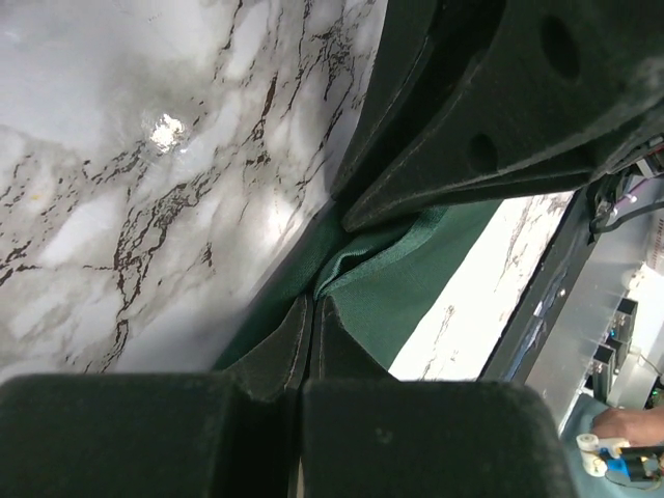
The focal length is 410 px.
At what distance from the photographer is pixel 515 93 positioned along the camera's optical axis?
60mm

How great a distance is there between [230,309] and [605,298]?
716 millimetres

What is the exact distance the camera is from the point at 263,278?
14.4 cm

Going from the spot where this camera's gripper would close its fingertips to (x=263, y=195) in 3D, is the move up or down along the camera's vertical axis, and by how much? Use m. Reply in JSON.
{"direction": "up", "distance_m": 0.038}

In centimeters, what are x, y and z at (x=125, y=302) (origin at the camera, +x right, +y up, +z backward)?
(-5.8, -1.3, -11.1)

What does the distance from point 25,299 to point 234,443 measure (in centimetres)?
8.1

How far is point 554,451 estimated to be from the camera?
0.03 meters

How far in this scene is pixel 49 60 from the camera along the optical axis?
84 mm

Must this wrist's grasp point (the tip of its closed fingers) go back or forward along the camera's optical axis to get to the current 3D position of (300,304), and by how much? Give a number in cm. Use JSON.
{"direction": "back", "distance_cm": 1.8}

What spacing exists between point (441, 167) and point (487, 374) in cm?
31.2

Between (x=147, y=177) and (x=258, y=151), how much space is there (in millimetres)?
35

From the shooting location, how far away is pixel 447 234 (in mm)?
206

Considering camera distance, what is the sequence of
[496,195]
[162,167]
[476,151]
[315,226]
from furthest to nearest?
1. [315,226]
2. [496,195]
3. [162,167]
4. [476,151]

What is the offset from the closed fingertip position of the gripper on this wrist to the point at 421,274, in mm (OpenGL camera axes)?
(50, 8, -55)

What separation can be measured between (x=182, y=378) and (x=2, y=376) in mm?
93

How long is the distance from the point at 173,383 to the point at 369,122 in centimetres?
9.5

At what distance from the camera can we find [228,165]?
121mm

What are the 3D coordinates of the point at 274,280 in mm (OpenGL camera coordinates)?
(-22, -10, -148)

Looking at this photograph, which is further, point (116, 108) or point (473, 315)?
point (473, 315)

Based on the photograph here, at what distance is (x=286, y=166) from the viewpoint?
0.447 ft

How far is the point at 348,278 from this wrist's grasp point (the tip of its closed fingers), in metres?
0.02

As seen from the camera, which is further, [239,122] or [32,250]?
[239,122]

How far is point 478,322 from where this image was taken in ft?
1.00

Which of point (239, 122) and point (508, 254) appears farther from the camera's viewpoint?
point (508, 254)

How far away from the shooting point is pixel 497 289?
31.2cm

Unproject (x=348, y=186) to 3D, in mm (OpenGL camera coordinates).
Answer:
(5, 24, -144)

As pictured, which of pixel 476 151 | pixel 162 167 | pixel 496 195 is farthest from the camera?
pixel 496 195
